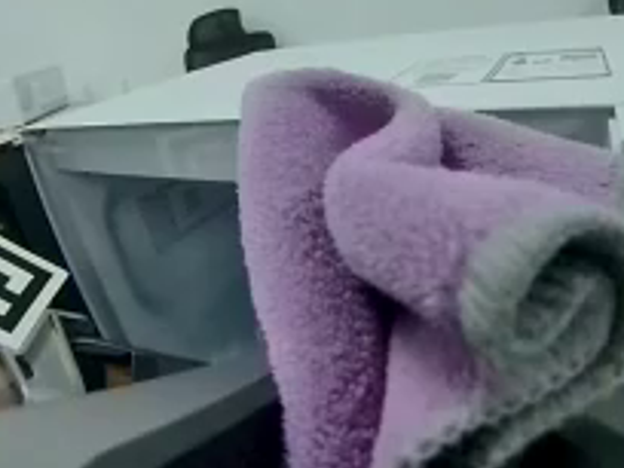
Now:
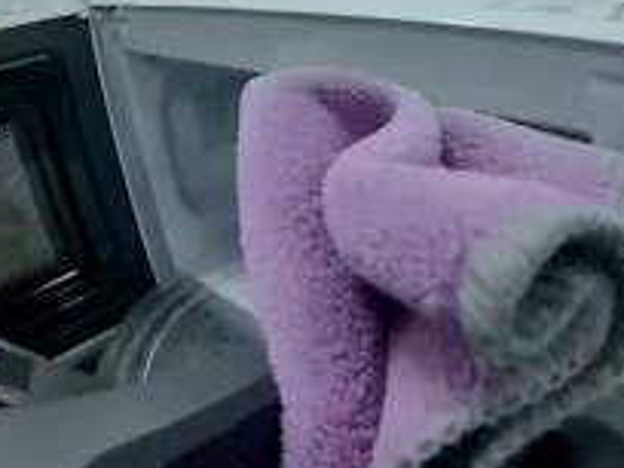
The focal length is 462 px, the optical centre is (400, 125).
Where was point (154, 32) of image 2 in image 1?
[87, 150]
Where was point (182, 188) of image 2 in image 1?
[138, 293]
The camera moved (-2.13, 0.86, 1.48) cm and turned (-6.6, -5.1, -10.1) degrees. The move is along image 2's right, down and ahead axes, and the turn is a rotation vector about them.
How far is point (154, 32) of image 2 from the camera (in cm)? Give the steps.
In image 1: (87, 150)
Lens distortion: too large to triangulate
Estimated depth ≈ 24.5 cm
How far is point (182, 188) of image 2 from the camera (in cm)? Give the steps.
In image 1: (138, 293)
Lens distortion: too large to triangulate
Estimated depth ≈ 34.5 cm
